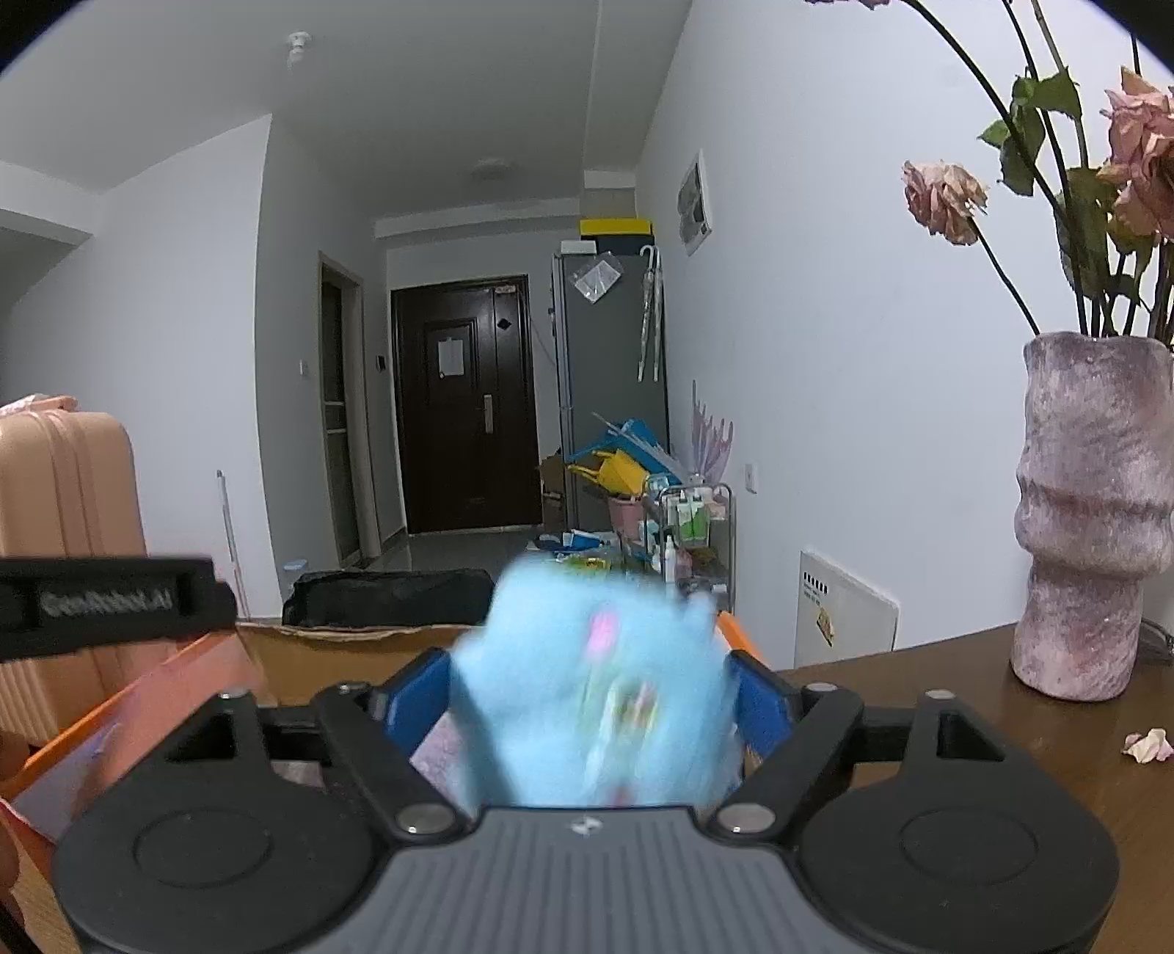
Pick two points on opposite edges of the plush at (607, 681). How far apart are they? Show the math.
Actual size ≈ 6.3 cm
Edges: (451, 683), (736, 680)
Size in the image = √((736 - 451)² + (683 - 680)²) = 285 px
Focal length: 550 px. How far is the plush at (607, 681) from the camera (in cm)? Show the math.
Distance = focal length · actual size / size in the image = 550 · 6.3 / 285 = 12.2 cm
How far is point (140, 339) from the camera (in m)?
1.989
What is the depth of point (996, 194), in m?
0.451
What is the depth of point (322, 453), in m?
2.959
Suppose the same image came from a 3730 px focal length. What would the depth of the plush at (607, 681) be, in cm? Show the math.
Distance = focal length · actual size / size in the image = 3730 · 6.3 / 285 = 82.5 cm
